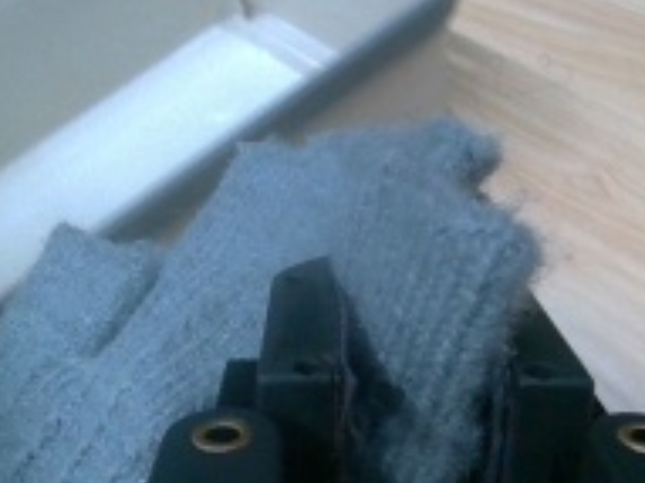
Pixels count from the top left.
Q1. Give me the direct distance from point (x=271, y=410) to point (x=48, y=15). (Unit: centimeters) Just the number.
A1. 35.1

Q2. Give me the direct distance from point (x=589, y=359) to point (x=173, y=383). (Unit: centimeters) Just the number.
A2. 18.7

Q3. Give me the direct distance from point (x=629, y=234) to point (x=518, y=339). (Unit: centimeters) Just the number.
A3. 22.9

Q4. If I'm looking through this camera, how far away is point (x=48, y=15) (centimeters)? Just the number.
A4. 37.1

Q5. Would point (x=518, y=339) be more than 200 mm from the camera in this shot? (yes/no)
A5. No

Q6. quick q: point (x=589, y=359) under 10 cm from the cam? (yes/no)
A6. No

